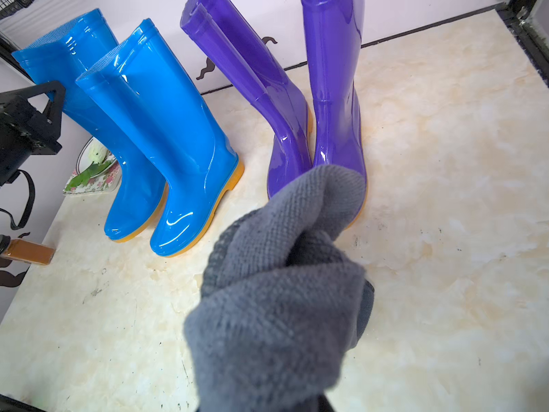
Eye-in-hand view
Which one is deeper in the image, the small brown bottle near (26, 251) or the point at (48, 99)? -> the small brown bottle near (26, 251)
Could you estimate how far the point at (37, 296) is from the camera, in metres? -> about 0.532 m
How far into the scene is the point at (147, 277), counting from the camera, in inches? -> about 17.9 in
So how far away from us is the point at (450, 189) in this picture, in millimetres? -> about 347 mm
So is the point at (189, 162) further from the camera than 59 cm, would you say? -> no
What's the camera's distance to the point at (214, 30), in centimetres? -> about 26.4 cm
